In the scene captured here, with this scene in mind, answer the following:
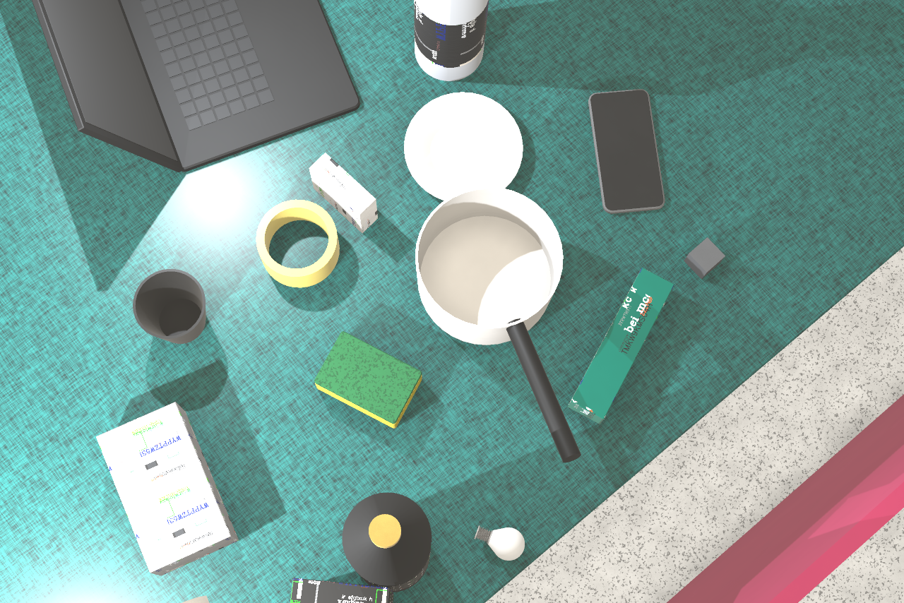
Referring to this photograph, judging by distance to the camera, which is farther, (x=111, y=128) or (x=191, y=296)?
(x=191, y=296)

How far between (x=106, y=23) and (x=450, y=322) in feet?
1.828

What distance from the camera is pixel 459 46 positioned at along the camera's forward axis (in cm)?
157.5

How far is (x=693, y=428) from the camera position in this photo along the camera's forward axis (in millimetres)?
2213

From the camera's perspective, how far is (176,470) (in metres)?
1.471

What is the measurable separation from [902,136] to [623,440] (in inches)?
20.96

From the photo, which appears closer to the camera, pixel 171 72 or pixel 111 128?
pixel 111 128

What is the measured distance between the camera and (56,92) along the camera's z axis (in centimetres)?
165.3

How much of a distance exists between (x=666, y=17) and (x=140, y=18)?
0.671 m

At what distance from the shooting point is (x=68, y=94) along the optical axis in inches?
56.08

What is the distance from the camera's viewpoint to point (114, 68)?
61.40 inches

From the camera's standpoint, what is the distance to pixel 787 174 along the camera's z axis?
164.8cm

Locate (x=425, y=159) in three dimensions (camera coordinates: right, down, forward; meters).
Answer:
(-0.033, -0.176, 1.634)

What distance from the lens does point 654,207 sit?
1.625 metres

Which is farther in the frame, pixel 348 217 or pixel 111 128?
pixel 348 217

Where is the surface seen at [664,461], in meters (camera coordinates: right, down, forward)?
(0.354, 0.266, 2.198)

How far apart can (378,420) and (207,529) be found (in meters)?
0.236
